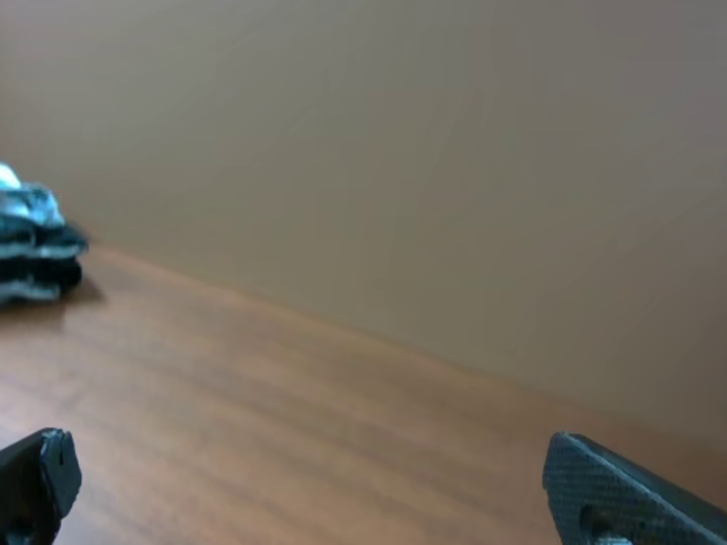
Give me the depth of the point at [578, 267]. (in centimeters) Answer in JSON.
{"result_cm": 58.7}
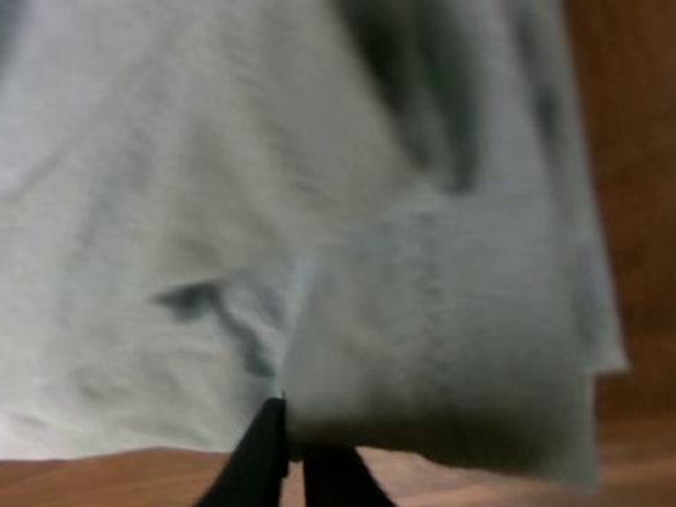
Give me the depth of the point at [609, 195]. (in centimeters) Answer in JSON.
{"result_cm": 6.8}
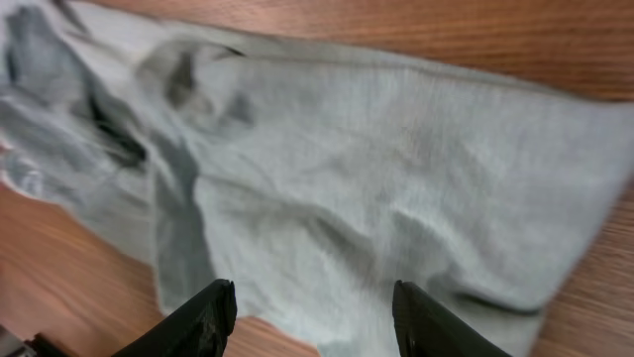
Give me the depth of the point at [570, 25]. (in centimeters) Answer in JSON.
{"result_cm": 10.4}
